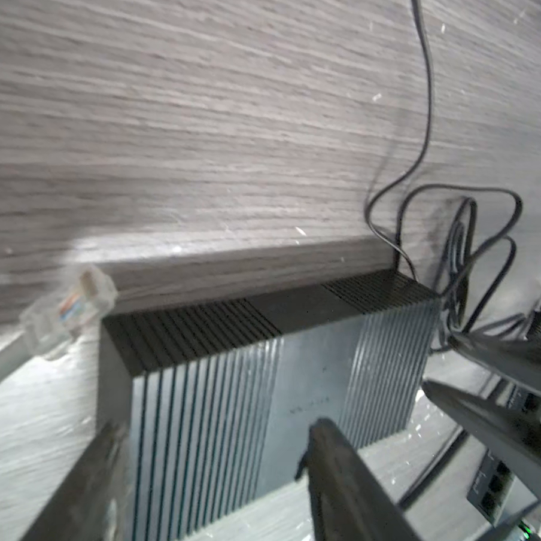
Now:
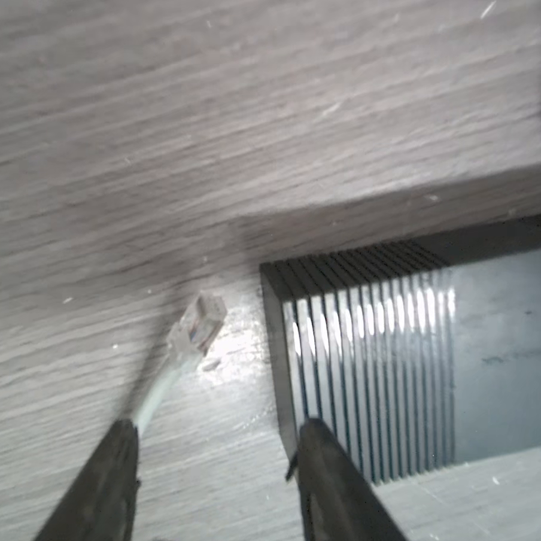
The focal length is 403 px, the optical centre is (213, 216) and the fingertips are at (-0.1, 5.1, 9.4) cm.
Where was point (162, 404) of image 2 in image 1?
out of view
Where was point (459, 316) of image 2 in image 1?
[280, 376]
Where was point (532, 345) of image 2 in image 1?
[323, 395]
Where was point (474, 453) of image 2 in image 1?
[267, 489]
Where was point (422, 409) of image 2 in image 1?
[239, 457]
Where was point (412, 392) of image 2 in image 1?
[234, 445]
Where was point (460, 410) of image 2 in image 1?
[266, 455]
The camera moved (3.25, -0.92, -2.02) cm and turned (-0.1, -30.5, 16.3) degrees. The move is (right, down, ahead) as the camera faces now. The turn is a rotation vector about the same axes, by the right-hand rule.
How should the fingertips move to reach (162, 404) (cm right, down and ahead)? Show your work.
Match in image 1: out of view, so can't triangulate
Depth by eye ≈ 14.5 cm
Right of the camera ≈ -1.9 cm
Down from the camera ≈ 6.3 cm
From the fingertips = (right, down, depth) - fingertips = (-1.9, 6.3, 14.5) - (-0.1, 5.1, 9.4) = (-1.8, 1.2, 5.1) cm
Between the fingers? no
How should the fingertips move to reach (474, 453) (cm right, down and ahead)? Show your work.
Match in image 1: (267, 489)
Lens distortion: small
Without the rotation = (267, 489) rotated by (0.1, 30.5, -16.3) degrees = (640, 507)
Parallax in x = 640 - 474 = 166 px
Pixels from centre = 640 - 213 = 427 px
Depth = (focal length * move right - pixels from centre * move ahead) / parallax = (403 * 3.25 - 427 * (-2.02)) / 166 = (1309.75 - (-862.54)) / 166 = 2172.29 / 166 = 13.1 cm
Right of the camera ≈ 8.5 cm
Down from the camera ≈ 7.2 cm
From the fingertips = (right, down, depth) - fingertips = (8.5, 7.2, 13.1) - (-0.1, 5.1, 9.4) = (8.6, 2.1, 3.7) cm
Between the fingers? no
